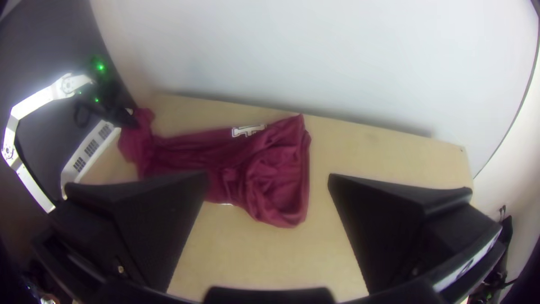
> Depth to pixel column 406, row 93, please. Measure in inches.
17.8 in
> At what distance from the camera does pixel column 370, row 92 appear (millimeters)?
510 mm
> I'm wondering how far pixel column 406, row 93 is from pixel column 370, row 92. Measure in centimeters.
11.2 cm
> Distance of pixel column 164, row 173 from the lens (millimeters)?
452 mm
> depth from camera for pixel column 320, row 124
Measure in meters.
0.495 m
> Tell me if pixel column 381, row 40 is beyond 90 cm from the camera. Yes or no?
no
